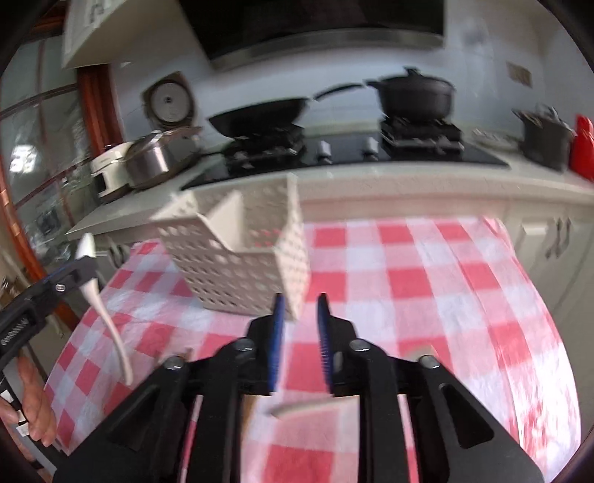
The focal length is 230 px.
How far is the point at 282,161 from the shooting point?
516 mm

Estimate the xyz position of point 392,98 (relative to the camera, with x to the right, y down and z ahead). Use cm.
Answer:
(23.9, -37.4, 45.7)

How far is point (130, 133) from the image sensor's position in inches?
36.42

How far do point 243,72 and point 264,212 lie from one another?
0.839m

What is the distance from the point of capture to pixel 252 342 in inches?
3.05

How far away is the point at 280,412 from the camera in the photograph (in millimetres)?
168

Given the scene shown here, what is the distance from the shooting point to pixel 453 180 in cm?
31.7

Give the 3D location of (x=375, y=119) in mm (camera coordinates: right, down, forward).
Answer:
(309, -506, 778)

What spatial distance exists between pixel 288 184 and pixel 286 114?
0.403m

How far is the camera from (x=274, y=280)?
0.714 feet

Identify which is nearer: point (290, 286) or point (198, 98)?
point (290, 286)

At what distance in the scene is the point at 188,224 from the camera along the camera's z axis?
203 millimetres

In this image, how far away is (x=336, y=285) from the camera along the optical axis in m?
0.294

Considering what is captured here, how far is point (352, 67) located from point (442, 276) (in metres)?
0.830

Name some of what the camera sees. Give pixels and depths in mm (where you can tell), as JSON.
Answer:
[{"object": "pale handle", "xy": [301, 407], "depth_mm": 171}, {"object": "basket", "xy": [238, 256], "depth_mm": 211}, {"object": "pale spoon", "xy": [108, 320]}]

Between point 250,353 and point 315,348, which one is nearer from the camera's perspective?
point 250,353

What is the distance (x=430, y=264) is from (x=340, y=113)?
74.7 centimetres

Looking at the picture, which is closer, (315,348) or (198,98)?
(315,348)
